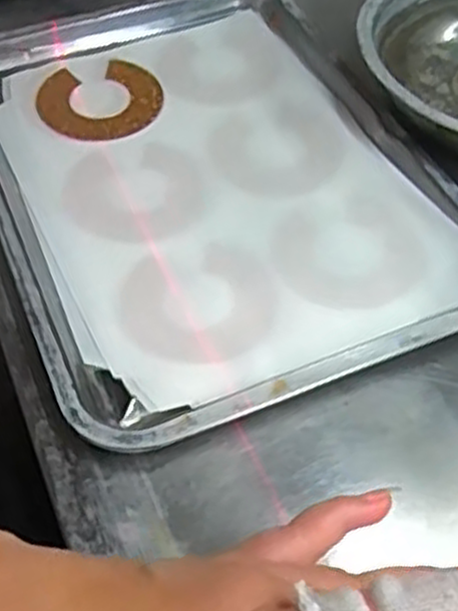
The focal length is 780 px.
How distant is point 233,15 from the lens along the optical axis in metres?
0.598

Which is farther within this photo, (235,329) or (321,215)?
(321,215)

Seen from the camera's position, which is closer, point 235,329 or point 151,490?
point 151,490

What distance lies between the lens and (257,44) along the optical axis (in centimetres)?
57.2

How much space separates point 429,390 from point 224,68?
11.20 inches

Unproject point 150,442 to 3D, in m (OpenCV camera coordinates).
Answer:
(-0.036, 0.063, 0.361)

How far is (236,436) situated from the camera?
387 millimetres

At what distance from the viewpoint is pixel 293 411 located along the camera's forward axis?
396 mm

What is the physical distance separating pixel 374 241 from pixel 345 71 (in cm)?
15.0

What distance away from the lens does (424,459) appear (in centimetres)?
38.2

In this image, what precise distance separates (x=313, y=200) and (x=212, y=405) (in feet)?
0.544

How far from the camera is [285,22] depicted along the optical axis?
0.584 metres

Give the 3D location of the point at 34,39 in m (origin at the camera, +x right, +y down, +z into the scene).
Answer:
(-0.140, -0.192, 0.561)

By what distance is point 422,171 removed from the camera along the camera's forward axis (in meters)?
0.483

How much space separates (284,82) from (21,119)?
0.599ft

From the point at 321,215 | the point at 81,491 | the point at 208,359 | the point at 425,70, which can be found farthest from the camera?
the point at 425,70

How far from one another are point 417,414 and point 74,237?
0.217 meters

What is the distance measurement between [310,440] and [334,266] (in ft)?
0.359

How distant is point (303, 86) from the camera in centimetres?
53.9

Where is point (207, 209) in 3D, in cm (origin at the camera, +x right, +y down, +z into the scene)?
(-1.3, -5.8, 47.1)

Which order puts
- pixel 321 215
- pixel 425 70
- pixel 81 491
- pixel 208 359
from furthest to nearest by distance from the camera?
pixel 425 70 > pixel 321 215 > pixel 208 359 > pixel 81 491

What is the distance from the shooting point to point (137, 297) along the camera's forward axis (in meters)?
0.431

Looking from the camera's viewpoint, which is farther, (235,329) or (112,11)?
(112,11)
